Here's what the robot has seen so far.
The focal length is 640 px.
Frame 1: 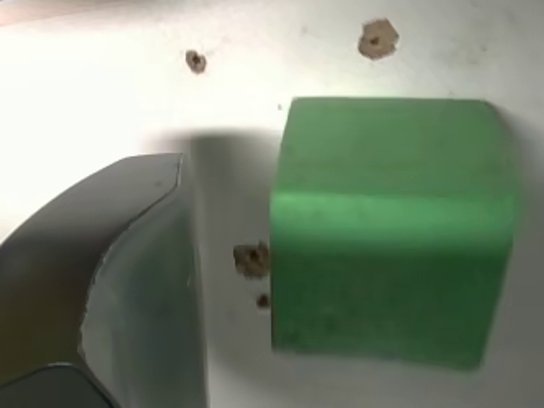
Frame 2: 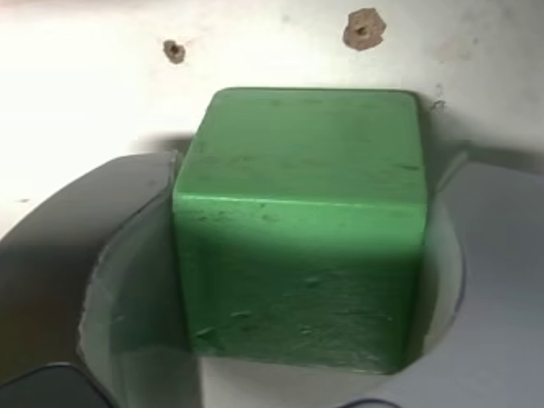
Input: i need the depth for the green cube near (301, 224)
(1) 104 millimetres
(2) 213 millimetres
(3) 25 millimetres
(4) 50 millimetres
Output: 1
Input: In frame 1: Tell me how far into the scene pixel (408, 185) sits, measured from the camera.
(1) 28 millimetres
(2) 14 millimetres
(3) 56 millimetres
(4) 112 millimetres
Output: 4
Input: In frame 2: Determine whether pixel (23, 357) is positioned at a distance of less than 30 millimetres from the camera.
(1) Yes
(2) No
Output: 2
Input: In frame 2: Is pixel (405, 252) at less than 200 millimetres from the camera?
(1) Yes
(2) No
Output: 1
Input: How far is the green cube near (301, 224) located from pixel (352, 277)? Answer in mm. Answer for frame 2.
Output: 13 millimetres.
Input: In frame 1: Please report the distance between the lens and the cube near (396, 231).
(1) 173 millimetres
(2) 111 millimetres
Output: 2
